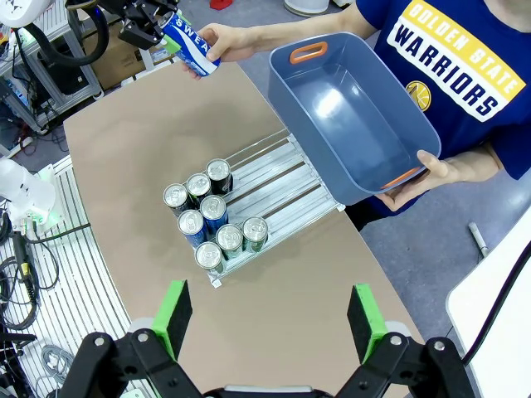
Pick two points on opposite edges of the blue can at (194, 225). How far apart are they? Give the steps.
Actual span: about 4.6 cm
Opposite edges: (183, 233), (203, 220)
Span in pixels = sqrt((203 - 183)^2 + (233 - 220)^2) = 24 px
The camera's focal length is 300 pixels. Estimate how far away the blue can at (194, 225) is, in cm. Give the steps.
Depth = focal length * actual span / span in pixels = 300 * 4.6 / 24 = 57.5 cm
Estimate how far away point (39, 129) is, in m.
1.610
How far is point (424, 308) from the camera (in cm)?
156.7
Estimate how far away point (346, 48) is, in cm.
51.7
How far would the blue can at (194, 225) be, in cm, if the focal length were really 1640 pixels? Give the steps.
Depth = focal length * actual span / span in pixels = 1640 * 4.6 / 24 = 314.3 cm
